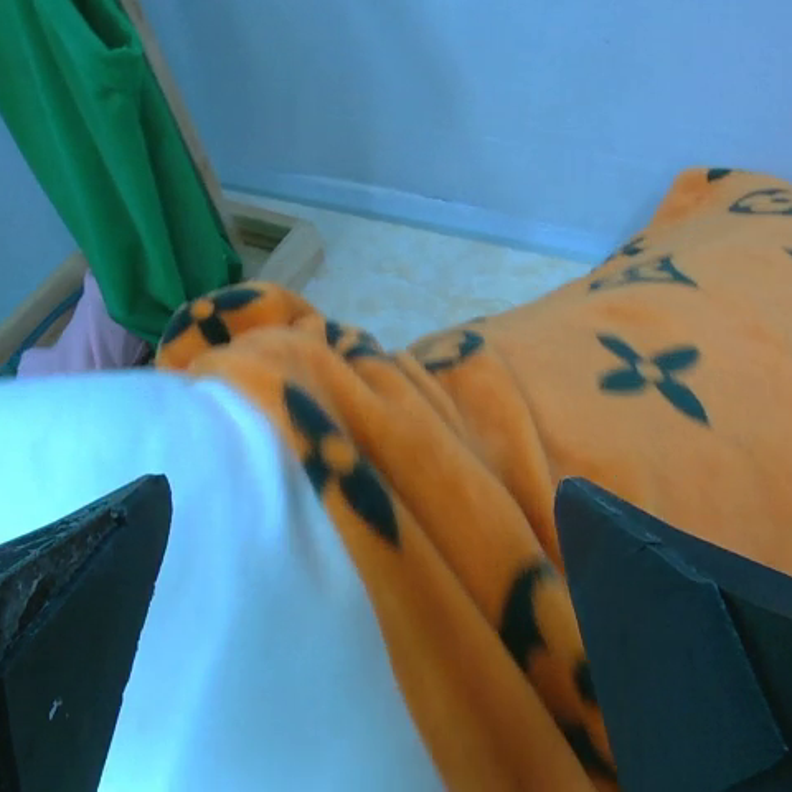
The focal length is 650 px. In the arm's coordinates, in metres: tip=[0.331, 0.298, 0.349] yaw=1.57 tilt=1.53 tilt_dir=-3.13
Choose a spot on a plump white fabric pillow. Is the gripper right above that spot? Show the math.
Plump white fabric pillow: at (264, 688)
Where the gripper would land: (404, 603)
Error right in the picture ~ -0.042 m
Error up in the picture ~ -0.026 m
Picture right, in the arm's axes = (cos(yaw), sin(yaw)) = (cos(1.57), sin(1.57)) = (0.001, 1.000)
Picture up, in the arm's axes = (-sin(yaw), cos(yaw)) = (-1.000, 0.001)
Move = error right * picture right + error up * picture up = -0.042 * (0.001, 1.000) + (-0.026) * (-1.000, 0.001) = (0.026, -0.042) m
New position = tip + move = (0.331, 0.298) + (0.026, -0.042) = (0.357, 0.256) m
Distance to move = sqrt(0.026**2 + (-0.042)**2) = 0.049 m
Lined up (within 0.02 m)? 0.049 >= 0.02, so no
